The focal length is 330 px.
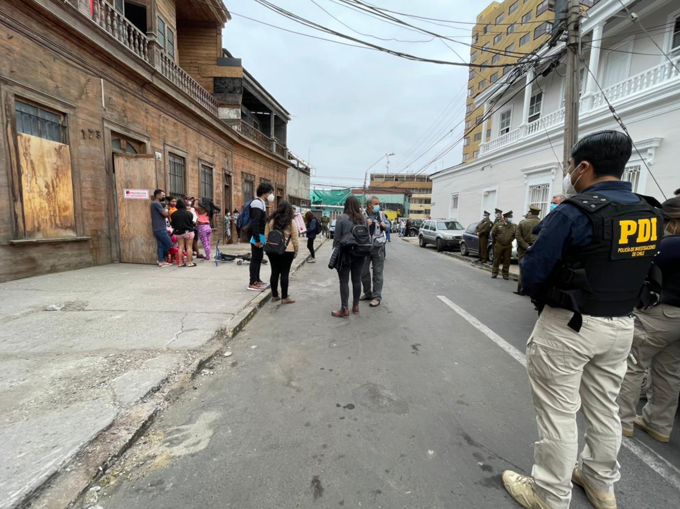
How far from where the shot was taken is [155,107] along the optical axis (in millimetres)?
9619

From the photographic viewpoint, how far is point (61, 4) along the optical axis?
628 cm

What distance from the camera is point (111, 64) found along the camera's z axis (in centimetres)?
780

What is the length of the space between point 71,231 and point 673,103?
1504 centimetres

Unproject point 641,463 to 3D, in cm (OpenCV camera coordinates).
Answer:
(199, 137, 213)

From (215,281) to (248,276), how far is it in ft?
3.04

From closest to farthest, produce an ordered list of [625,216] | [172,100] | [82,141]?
[625,216], [82,141], [172,100]

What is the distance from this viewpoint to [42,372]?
2.94m

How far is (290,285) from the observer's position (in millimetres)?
7330

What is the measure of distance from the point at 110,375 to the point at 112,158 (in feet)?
22.6

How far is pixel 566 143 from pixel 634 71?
603 centimetres

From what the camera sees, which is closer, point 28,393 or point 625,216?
point 625,216

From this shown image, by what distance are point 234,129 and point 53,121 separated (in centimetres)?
881

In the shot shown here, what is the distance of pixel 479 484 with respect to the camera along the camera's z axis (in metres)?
1.93

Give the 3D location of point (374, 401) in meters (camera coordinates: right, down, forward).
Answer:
(0.29, 1.24, 2.76)

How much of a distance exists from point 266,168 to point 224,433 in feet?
61.9

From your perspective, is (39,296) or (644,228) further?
(39,296)

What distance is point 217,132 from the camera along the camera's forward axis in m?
13.7

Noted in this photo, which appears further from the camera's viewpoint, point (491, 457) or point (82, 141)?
point (82, 141)

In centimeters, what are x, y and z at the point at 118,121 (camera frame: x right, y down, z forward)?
(-534, -321, 811)

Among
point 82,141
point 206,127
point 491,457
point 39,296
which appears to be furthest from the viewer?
point 206,127

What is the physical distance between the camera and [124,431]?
228cm

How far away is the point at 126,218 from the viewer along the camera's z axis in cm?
807
